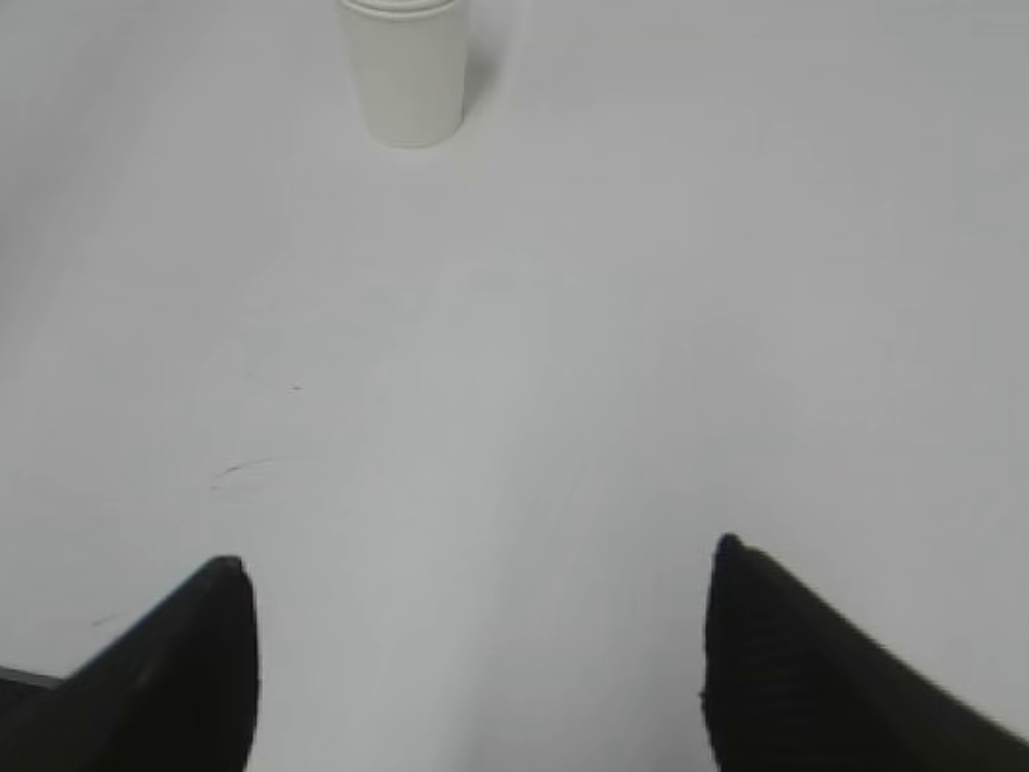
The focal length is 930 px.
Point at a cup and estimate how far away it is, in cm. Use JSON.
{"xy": [406, 46], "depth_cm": 43.9}
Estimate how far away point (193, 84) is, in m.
0.524
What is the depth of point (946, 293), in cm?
43.8
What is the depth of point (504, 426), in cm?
39.3
